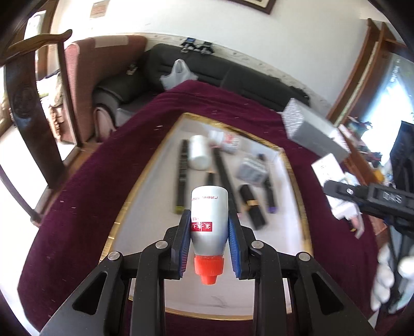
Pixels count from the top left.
depth to the grey packet at pixel (x=252, y=170) - 24.9 centimeters.
distance from camera to the white jar at pixel (x=198, y=152) - 23.3 centimeters.
distance the grey box at pixel (x=313, y=129) to the black sofa at pixel (x=207, y=69) - 115.8 centimeters.
the black sofa at pixel (x=207, y=69) depth estimate - 119.3 centimeters.
the small white bottle at pixel (x=208, y=217) depth from viewpoint - 9.8 centimeters.
the dark red cloth at pixel (x=85, y=196) depth from viewpoint - 15.2 centimeters.
the black tube at pixel (x=252, y=207) depth (from camera) - 21.5 centimeters.
the gold-rimmed white tray at pixel (x=145, y=185) range from camera - 17.3 centimeters.
